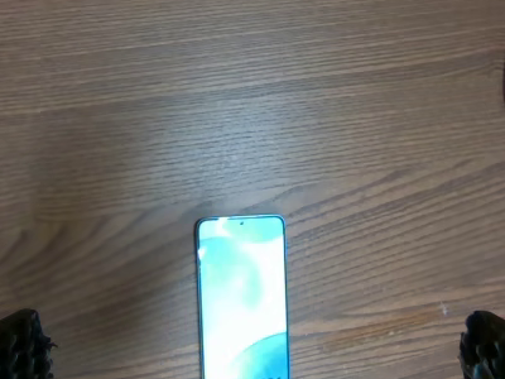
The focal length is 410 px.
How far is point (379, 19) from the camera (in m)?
0.376
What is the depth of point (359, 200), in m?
0.372
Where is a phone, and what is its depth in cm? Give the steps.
Position in the image: (240, 244)
Endpoints: (200, 311), (287, 308)
Size in the image = √((287 − 200)² + (311 − 308)²) = 87 px
Actual size ≈ 7.4 cm
Depth = focal length × actual size ÷ size in the image = 410 × 7.4 ÷ 87 = 34.9 cm
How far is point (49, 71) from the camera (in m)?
0.323
